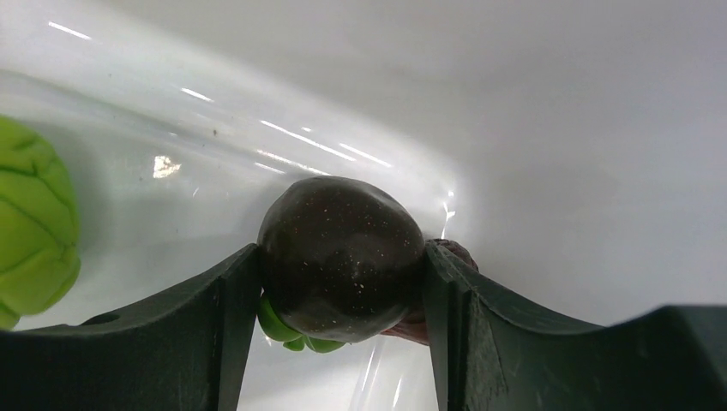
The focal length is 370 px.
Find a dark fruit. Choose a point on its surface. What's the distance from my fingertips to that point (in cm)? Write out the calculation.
Where the fingertips would meet: pixel (343, 252), depth ≈ 14.9 cm
Dark fruit: pixel (339, 258), depth ≈ 11.9 cm
Ahead = object depth - fingertip depth = 11.9 - 14.9 = -3.0 cm
Right of the fingertips ≈ 0.0 cm
Down from the fingertips ≈ -0.2 cm
Total distance = √(ahead² + right² + down²) = √((-3.0)² + 0.0² + (-0.2)²) = 3.0 cm
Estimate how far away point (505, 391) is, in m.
0.066
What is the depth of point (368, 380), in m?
0.192
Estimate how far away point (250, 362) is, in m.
0.169
